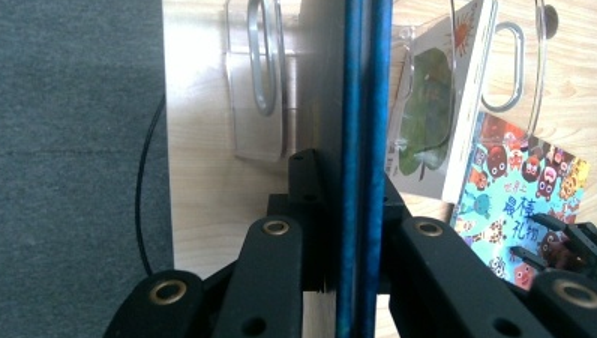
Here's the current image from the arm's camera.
1. What's the distance to the book near (363, 105) from the camera position? No need to be exact.
The book near (363, 105) sits about 7cm away.
2. Which has the larger depth value, point (563, 38) or point (174, 29)?
Point (563, 38) is further.
3. In this image, which is closer: point (345, 326) or point (482, 161)?
point (345, 326)
